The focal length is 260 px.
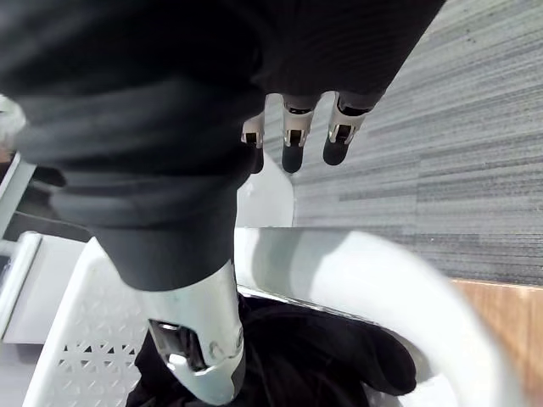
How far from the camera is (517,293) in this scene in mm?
138

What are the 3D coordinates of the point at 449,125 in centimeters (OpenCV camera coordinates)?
(47.9, -22.5, 66.8)

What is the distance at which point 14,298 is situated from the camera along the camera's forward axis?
1.193ft

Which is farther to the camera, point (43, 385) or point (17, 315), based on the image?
point (17, 315)

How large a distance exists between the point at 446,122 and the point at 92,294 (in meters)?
0.832

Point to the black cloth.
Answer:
(322,357)

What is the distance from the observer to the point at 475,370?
0.084 meters

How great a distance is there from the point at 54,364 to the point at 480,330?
254 millimetres

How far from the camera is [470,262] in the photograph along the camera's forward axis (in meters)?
0.545

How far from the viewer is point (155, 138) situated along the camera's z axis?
43mm

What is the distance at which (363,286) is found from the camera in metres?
0.095

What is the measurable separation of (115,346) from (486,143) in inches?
31.27

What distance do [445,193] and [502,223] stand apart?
130 mm

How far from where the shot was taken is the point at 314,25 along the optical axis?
0.046 meters

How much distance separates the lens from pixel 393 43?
0.056 metres

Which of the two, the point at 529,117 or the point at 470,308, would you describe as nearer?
the point at 470,308

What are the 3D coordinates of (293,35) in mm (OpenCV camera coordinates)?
(5, -32, 47)

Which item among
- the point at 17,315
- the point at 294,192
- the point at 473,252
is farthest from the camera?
the point at 294,192
